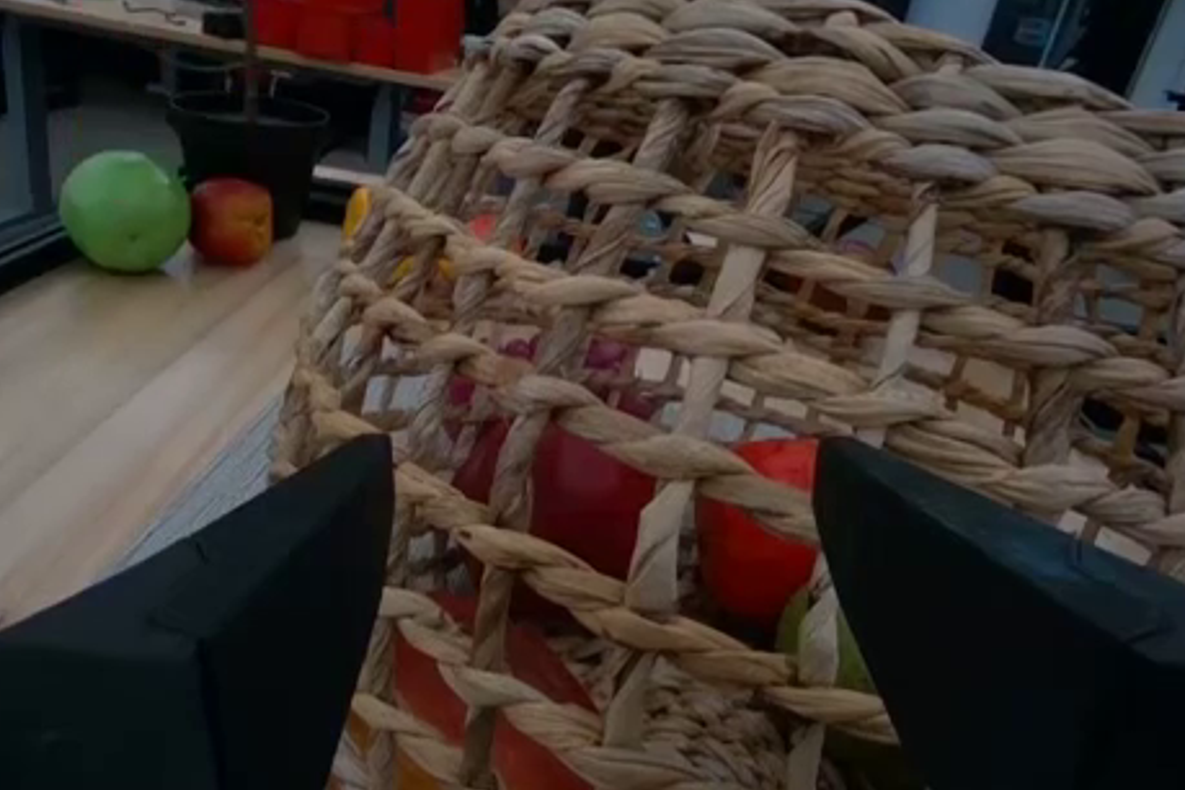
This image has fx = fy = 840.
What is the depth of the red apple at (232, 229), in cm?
64.2
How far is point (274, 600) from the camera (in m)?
0.069
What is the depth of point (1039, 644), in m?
0.066
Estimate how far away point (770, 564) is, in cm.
23.8
